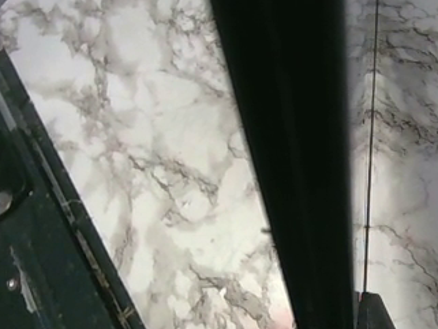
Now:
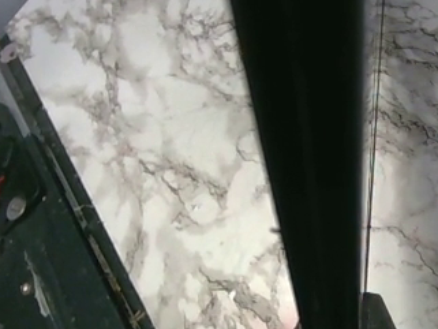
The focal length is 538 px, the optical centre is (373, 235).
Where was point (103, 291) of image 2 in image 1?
[91, 287]
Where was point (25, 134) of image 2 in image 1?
[11, 128]
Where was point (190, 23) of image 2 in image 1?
[181, 18]
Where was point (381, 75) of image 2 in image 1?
[375, 75]
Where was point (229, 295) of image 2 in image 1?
[220, 292]
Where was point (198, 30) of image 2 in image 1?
[189, 25]
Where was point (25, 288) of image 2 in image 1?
[11, 284]
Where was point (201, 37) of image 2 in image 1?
[192, 32]
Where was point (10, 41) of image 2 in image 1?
out of view
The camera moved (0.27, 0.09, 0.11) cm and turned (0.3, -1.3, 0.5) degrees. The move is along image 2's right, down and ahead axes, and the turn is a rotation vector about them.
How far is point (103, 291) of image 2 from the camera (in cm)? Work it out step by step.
Same point in image 1: (91, 287)
Lens distortion: small
Corrected for the turn = (91, 287) rotated by (-0.3, 1.3, -0.5) degrees = (107, 292)
Parallax in x = 107 - 103 = 4 px, too small to triangulate
Depth by eye ~ 47.5 cm
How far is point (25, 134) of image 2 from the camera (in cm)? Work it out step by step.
Same point in image 1: (11, 128)
Lens distortion: too large to triangulate
Depth by eye ~ 62.1 cm
